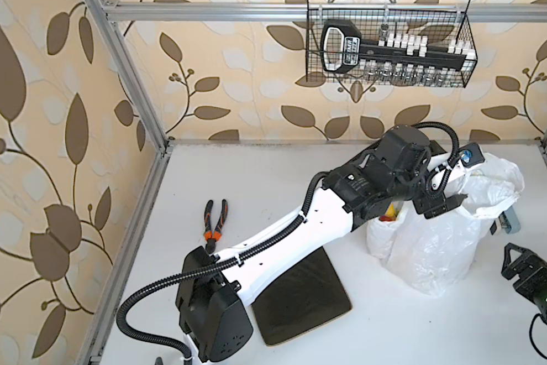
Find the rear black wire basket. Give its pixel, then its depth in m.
(428, 48), 0.830 m
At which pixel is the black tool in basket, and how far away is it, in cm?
(343, 51), 86.7 cm
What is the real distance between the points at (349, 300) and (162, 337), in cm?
47.3
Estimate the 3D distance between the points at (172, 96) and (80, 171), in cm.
34.9
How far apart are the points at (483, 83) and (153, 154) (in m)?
0.998
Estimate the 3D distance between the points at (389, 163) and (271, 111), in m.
0.691
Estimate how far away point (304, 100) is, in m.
1.143
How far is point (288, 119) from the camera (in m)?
1.207
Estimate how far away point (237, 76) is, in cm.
109.3
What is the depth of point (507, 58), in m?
1.041
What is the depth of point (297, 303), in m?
0.901
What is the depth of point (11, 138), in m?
0.702
